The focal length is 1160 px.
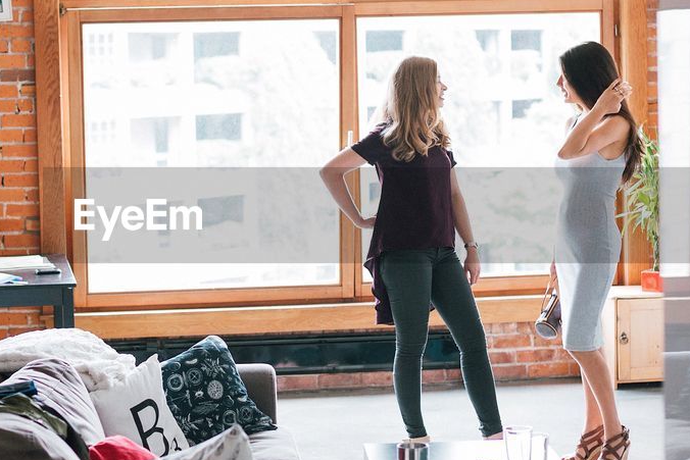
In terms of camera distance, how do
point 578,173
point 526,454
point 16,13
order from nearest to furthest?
point 526,454 < point 578,173 < point 16,13

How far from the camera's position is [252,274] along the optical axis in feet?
19.5

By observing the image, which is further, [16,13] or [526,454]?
[16,13]

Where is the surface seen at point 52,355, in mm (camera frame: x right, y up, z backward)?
(-866, -373, -3385)

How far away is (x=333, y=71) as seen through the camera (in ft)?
19.4

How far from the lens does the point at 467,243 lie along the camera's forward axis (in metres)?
4.39

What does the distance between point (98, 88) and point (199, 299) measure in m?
1.19

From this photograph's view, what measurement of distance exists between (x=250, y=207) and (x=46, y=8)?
142 cm

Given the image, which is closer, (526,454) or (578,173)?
(526,454)

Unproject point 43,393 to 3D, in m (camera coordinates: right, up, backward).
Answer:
(-0.75, -0.41, -2.84)

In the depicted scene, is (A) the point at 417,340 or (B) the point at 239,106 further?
(B) the point at 239,106

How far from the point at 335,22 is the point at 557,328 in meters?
2.13

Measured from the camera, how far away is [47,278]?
4543 mm

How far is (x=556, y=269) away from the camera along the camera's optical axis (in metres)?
4.37

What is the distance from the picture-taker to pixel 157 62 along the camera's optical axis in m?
5.76

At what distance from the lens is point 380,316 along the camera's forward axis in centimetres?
435

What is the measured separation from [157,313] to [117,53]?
1.32m

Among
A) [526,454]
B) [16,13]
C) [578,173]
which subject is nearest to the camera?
[526,454]

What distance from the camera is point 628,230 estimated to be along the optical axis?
20.3 ft

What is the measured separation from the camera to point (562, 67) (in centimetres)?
428

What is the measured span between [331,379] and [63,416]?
10.8ft

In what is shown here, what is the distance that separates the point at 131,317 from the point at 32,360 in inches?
99.2

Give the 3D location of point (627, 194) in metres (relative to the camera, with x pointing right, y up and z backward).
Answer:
(1.42, 0.18, -6.04)
